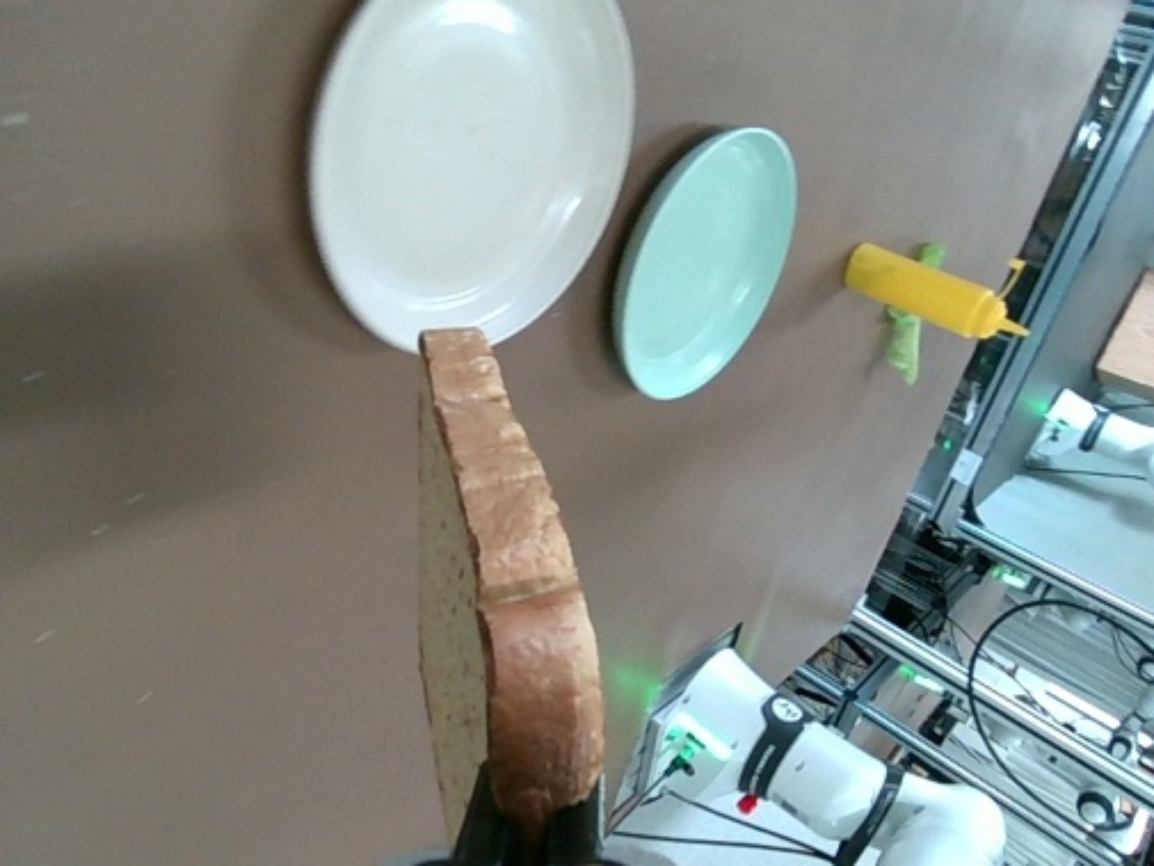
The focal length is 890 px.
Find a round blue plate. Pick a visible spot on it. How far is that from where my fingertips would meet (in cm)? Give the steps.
Where the fingertips would meet: at (537, 810), depth ≈ 16.4 cm
Round blue plate: at (714, 227), depth ≈ 64.6 cm
Ahead = object depth − fingertip depth = 64.6 − 16.4 = 48.2 cm
Right of the fingertips ≈ 9.9 cm
Down from the fingertips ≈ -24.4 cm
Total distance = √(ahead² + right² + down²) = √(48.2² + 9.9² + (-24.4)²) = 54.9 cm
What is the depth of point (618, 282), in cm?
58.1
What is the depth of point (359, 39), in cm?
34.9
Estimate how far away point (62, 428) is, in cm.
34.9
